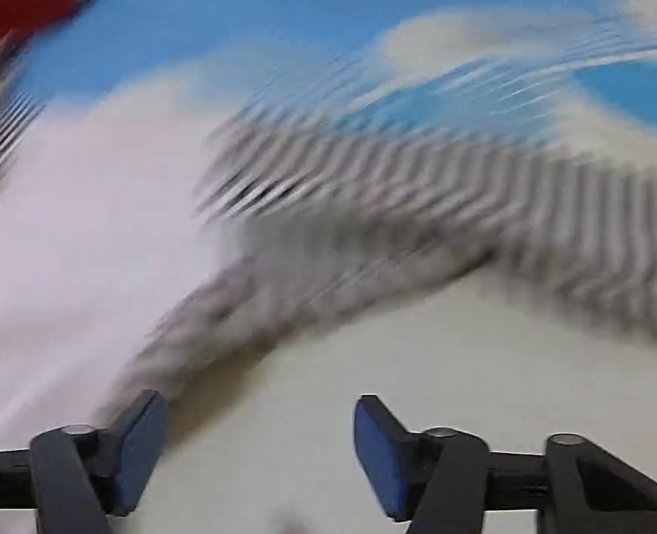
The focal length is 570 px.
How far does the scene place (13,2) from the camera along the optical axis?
27.50 inches

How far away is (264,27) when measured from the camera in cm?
59.5

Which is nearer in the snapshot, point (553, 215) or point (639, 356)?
point (639, 356)

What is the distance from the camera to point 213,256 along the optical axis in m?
0.35

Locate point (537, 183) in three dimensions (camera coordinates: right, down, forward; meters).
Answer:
(0.141, -0.055, 0.363)

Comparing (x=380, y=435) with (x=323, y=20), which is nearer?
(x=380, y=435)

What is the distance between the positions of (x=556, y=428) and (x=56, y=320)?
0.942ft

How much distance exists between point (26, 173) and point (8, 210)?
1.82 inches

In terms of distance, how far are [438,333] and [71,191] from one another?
28.9 cm

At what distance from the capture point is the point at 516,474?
85 mm

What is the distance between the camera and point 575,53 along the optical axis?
1.586 feet

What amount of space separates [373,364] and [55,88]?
0.51 meters

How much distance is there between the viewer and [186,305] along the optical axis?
313 mm

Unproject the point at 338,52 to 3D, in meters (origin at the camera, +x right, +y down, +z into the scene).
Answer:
(0.012, -0.207, 0.526)

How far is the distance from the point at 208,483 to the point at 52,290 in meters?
0.18

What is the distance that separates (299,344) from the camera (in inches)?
11.66

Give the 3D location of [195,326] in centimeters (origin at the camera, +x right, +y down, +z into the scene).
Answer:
(-7.0, 3.2, 29.6)

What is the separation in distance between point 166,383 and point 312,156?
0.20 m

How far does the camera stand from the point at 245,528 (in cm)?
22.8

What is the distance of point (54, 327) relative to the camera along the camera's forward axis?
0.32 metres

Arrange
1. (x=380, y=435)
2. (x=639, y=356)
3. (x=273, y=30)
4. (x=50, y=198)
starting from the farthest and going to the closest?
(x=273, y=30)
(x=50, y=198)
(x=639, y=356)
(x=380, y=435)

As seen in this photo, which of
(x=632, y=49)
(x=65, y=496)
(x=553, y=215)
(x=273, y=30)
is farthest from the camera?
(x=273, y=30)
